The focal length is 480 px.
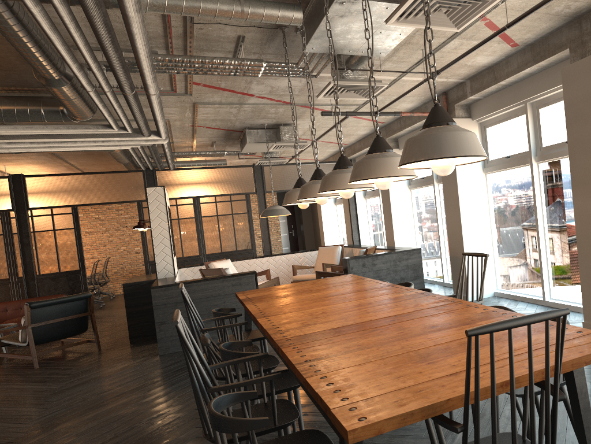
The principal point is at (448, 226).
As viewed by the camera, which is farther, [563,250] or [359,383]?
[563,250]

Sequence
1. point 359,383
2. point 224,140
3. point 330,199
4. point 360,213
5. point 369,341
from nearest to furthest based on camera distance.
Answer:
point 359,383, point 369,341, point 224,140, point 360,213, point 330,199

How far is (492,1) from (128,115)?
18.8ft

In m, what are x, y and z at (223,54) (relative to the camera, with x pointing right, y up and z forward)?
(-2.19, 1.68, 4.67)

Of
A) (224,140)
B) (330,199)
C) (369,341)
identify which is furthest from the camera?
(330,199)

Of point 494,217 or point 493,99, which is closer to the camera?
point 493,99

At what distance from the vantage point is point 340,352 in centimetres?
213

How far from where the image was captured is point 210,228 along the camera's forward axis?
10.7 m

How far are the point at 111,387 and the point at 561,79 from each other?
5.60 m

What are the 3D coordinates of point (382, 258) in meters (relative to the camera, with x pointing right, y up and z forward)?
(-0.95, -0.47, 7.05)

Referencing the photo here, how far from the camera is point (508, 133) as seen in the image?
6.71 metres

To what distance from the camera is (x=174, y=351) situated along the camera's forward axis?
5.77m

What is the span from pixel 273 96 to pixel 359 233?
518cm

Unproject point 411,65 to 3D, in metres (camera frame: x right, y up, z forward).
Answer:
(-0.43, 1.90, 5.67)

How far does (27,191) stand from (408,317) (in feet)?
30.2

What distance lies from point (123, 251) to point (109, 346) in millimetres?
7772

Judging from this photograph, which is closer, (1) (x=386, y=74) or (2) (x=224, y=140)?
(1) (x=386, y=74)

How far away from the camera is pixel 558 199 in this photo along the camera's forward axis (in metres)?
5.91

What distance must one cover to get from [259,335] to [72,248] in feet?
26.0

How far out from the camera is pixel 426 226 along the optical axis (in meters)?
9.30

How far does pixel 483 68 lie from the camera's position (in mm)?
6103

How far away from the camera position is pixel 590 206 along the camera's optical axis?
4.73 m

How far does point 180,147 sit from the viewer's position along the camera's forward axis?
928cm
